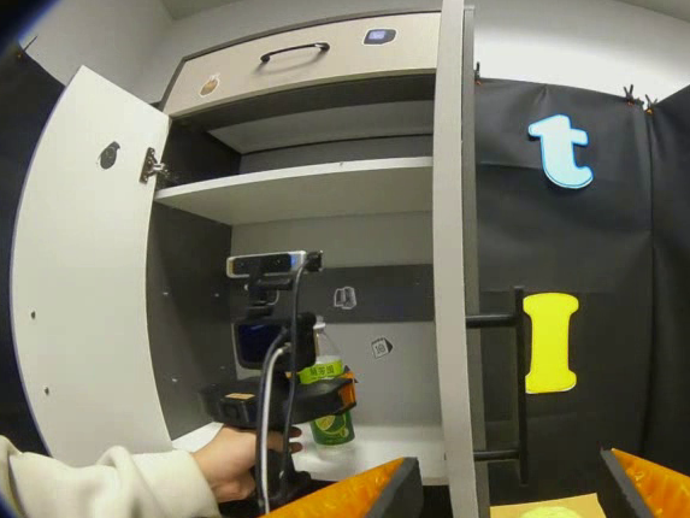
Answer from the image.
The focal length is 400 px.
est. distance the bottle at (331, 427) to the drawer at (295, 60): 585 mm
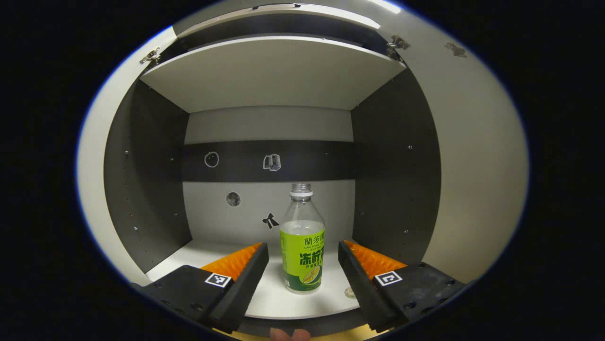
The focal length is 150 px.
est. distance the bottle at (302, 239) to the cabinet at (392, 156): 228 mm
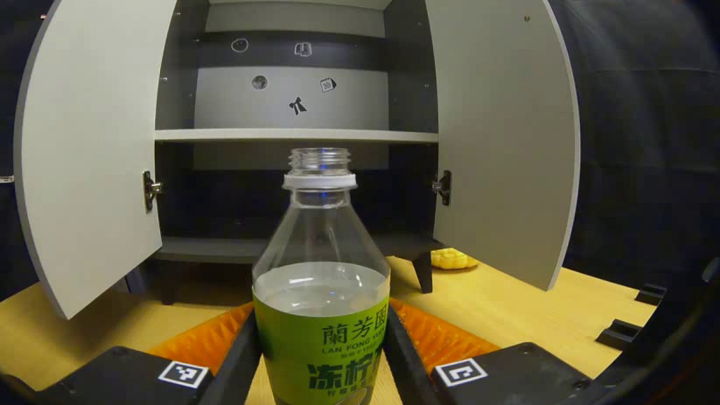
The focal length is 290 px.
est. distance the surface at (172, 32) to the cabinet at (296, 132): 326 mm
